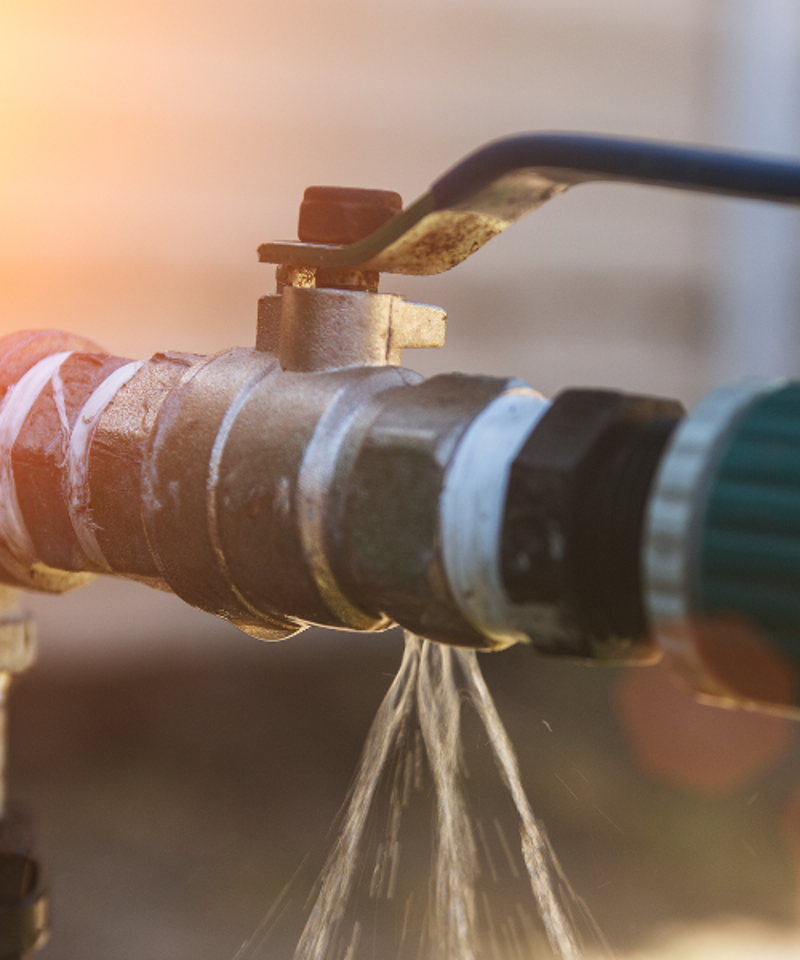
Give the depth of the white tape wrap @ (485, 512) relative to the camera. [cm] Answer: roughly 18.4 centimeters
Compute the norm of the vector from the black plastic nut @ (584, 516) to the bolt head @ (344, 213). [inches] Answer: roughly 2.5 inches
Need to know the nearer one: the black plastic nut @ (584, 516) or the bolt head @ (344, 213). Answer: the black plastic nut
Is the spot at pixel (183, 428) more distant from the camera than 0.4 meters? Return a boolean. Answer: false
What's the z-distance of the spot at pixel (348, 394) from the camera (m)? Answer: roughly 0.204 meters
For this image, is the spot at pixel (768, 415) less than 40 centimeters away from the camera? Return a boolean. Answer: true
